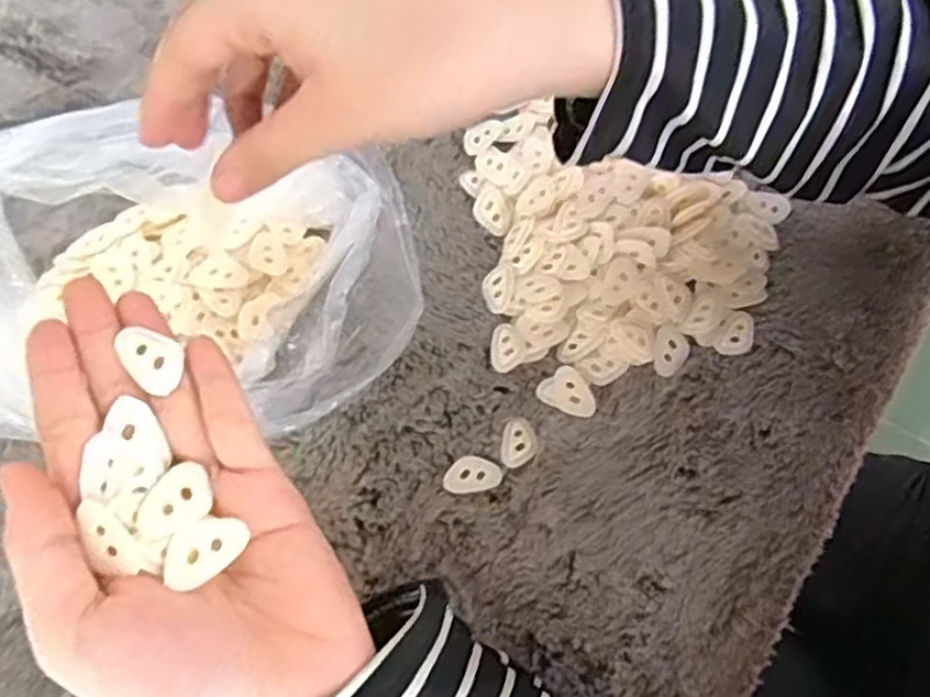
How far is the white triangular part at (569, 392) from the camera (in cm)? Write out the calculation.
Edges: (554, 372), (592, 415)
Real size ≈ 2.8 cm
Size in pixels = √((592 − 554)² + (415 − 372)²) = 57 px
Focal length ≈ 780 px
Distance from the camera = focal length × real size / size in pixels = 780 × 2.8 / 57 = 38.3 cm
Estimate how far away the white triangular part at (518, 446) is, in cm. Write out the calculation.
Edges: (515, 417), (515, 468)
Real size ≈ 2.4 cm
Size in pixels = 468 − 417 = 51 px
Distance from the camera = focal length × real size / size in pixels = 780 × 2.4 / 51 = 36.7 cm
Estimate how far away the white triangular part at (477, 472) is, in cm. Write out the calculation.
Edges: (444, 474), (505, 474)
Real size ≈ 2.8 cm
Size in pixels = 505 − 444 = 61 px
Distance from the camera = focal length × real size / size in pixels = 780 × 2.8 / 61 = 35.8 cm
